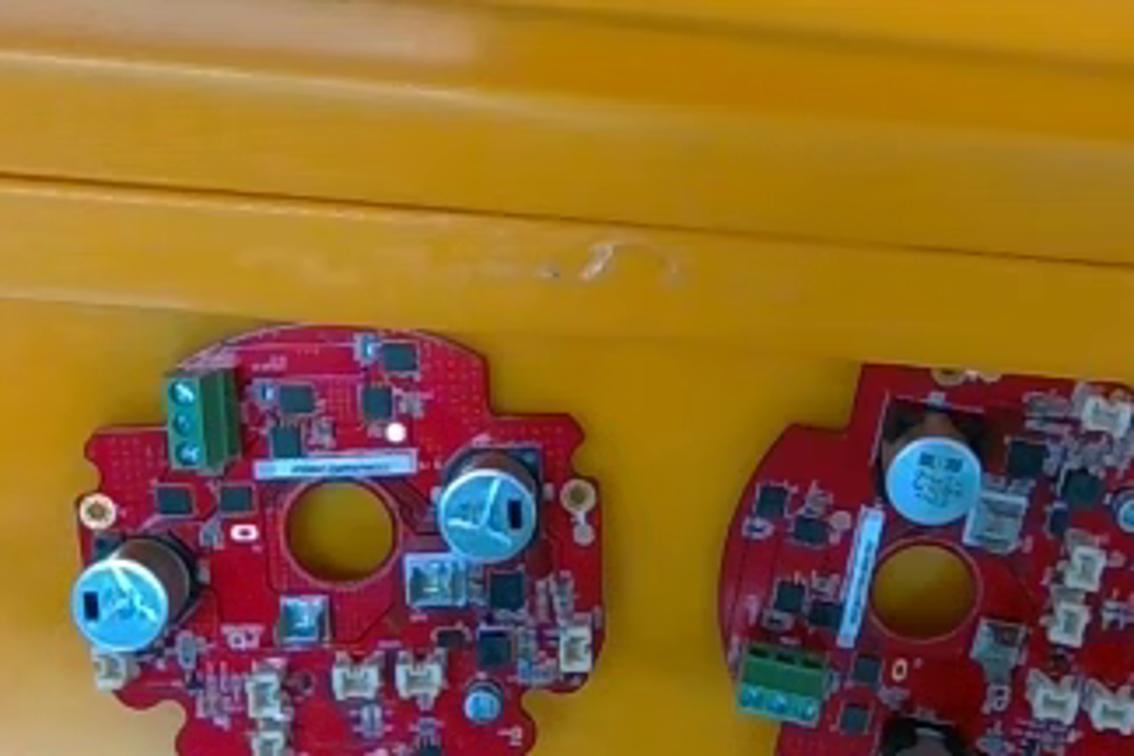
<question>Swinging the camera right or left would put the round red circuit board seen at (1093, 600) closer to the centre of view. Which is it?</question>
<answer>right</answer>
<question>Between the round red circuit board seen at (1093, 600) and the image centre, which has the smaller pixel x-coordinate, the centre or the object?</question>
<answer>the centre</answer>
